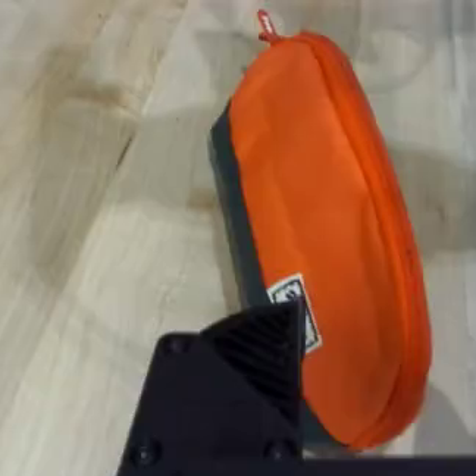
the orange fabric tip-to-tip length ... 21 cm
